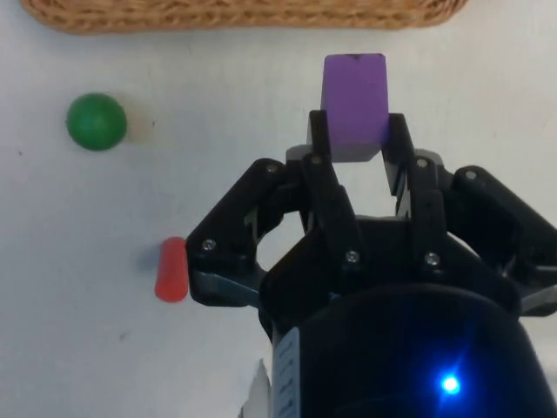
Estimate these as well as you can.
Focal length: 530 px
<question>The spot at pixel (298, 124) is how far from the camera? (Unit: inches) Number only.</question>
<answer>17.9</answer>
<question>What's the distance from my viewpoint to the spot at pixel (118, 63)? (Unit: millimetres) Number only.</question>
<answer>412</answer>
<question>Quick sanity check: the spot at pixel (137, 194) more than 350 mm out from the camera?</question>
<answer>yes</answer>
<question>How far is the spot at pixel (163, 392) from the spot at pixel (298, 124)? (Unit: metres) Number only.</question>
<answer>0.367</answer>
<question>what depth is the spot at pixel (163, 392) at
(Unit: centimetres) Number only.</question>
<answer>62.8</answer>
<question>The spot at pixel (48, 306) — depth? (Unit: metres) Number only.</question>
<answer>0.538</answer>
